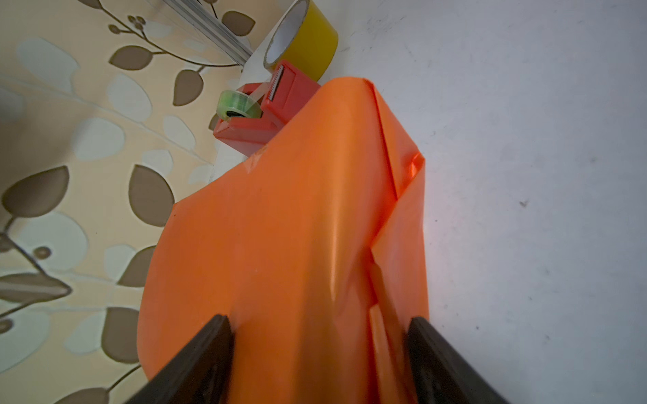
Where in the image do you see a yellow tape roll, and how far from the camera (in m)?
(306, 36), 0.252 m

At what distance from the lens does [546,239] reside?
95 millimetres

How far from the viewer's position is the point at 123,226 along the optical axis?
0.40m

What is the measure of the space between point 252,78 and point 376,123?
1.707ft

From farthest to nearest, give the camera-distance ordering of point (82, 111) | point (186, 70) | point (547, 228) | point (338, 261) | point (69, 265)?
point (186, 70)
point (82, 111)
point (69, 265)
point (547, 228)
point (338, 261)

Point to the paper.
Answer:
(295, 210)

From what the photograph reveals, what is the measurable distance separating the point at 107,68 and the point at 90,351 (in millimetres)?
459

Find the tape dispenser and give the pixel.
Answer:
(264,113)

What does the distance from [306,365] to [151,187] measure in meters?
0.50

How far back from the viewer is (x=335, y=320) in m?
0.06

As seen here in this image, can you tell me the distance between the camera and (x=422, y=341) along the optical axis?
0.263ft

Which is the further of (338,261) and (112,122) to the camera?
(112,122)

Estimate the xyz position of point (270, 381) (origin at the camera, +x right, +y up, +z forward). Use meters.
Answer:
(-0.016, -0.051, 0.070)

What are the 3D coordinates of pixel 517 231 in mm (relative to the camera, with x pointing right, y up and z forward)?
(86, -12, 102)

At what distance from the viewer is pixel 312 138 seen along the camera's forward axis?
9.9cm

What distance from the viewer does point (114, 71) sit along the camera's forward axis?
43.7 centimetres

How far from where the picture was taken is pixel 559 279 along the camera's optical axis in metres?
0.09

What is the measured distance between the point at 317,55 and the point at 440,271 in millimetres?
252

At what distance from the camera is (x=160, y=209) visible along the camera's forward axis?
44.2 centimetres

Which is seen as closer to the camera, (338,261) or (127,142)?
(338,261)
